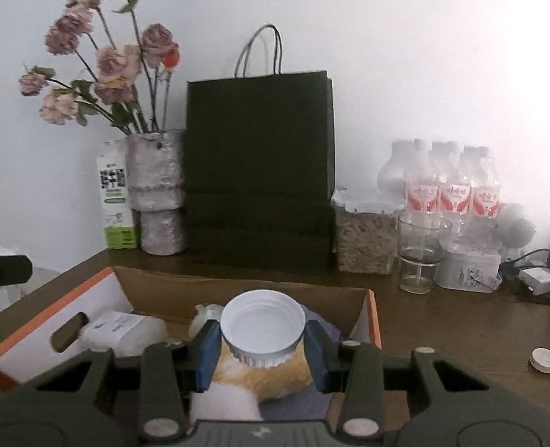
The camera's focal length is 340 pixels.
Input: Tell me the distance between the camera and pixel [347, 103].
[A] 59 centimeters
[B] 29 centimeters
[C] 15 centimeters
Output: A
Input: What is the direct line distance between pixel [171, 159] and pixel [364, 387]?
[A] 87 centimeters
[B] 59 centimeters
Output: B
Input: Estimate how far from the lens pixel [187, 257] is.
[A] 64 centimeters
[B] 112 centimeters
Output: A
Input: camera to pixel [185, 48] distance pls
[A] 34 centimeters
[B] 115 centimeters
[C] 63 centimeters
[D] 211 centimeters
Output: C
Input: what is distance of pixel [364, 387] to the camera
[A] 2 centimeters
[B] 4 centimeters
[C] 1 centimeter
[D] 7 centimeters
Output: D
